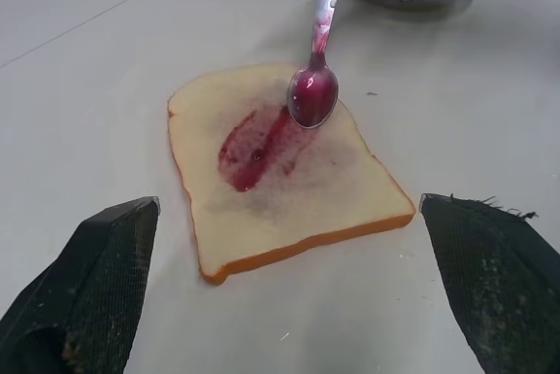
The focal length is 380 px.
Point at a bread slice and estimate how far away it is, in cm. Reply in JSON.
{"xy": [278, 189], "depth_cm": 19.3}
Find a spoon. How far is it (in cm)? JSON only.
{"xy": [312, 89], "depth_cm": 20.6}
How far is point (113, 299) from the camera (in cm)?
7.1
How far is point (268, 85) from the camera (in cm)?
24.3
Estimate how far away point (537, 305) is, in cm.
6.0
